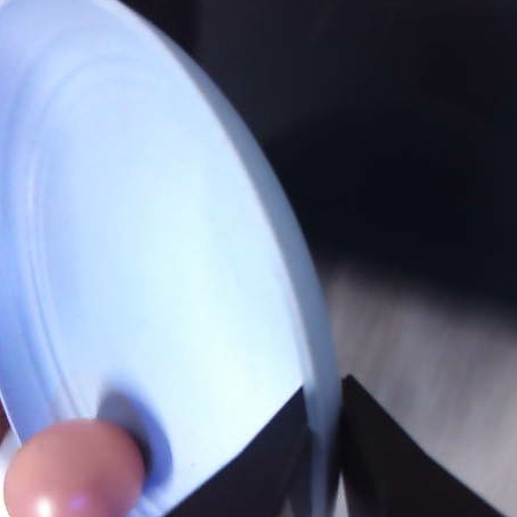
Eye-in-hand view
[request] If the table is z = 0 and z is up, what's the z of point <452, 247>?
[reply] It's 0.0cm up.
